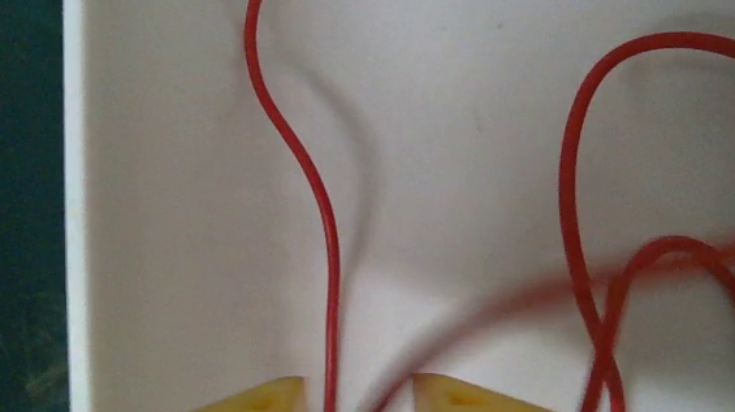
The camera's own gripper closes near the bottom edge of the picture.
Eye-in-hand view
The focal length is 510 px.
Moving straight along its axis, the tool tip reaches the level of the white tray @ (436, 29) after 7 cm.
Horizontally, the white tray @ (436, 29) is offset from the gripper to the right.
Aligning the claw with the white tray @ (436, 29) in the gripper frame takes 2 cm to the right and 6 cm up.
